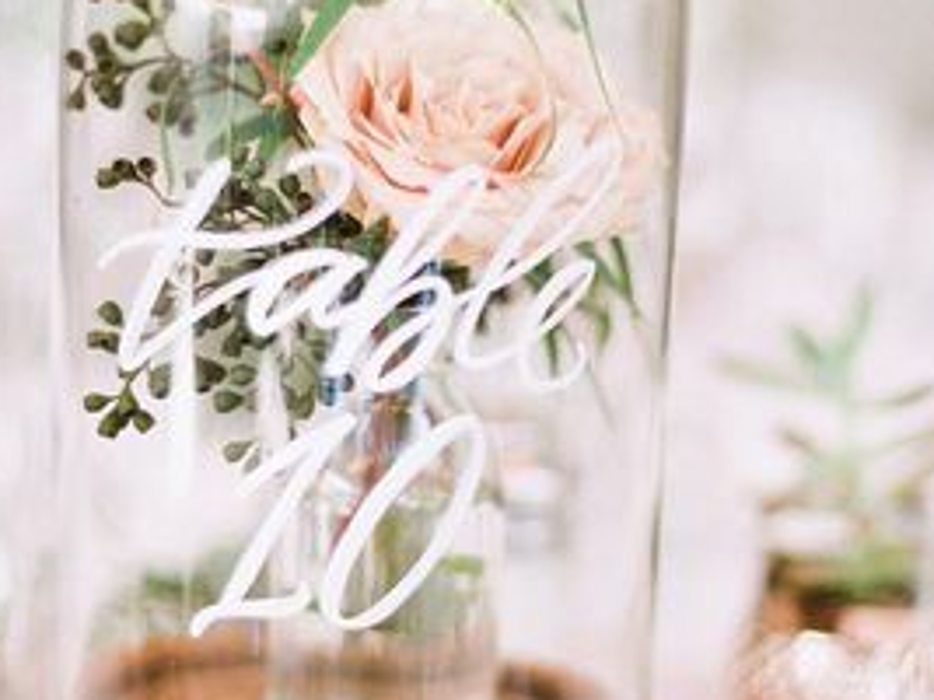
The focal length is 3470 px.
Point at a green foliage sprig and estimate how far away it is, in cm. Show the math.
Pixel: (851, 456)
Endpoints: (855, 295), (876, 600)
Size in the image = sqrt((876 - 855)^2 + (600 - 295)^2) = 306 px
Real size: about 8.0 cm
Depth = focal length * real size / size in the image = 3470 * 8.0 / 306 = 90.7 cm
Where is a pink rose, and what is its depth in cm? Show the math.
Pixel: (477, 117)
Endpoints: (309, 64), (652, 176)
Size in the image = sqrt((652 - 309)^2 + (176 - 64)^2) = 361 px
Real size: about 7.2 cm
Depth = focal length * real size / size in the image = 3470 * 7.2 / 361 = 69.2 cm
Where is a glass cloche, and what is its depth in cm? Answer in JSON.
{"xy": [358, 281], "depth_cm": 69.5}
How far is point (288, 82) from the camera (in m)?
0.70
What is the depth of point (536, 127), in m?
0.69
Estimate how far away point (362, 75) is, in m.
0.69
